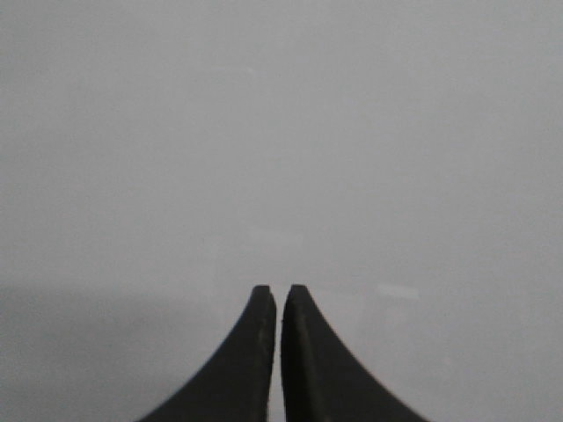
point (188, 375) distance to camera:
217 mm.
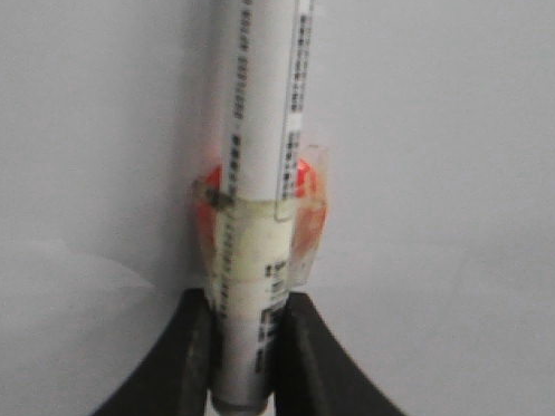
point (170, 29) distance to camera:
105 mm.
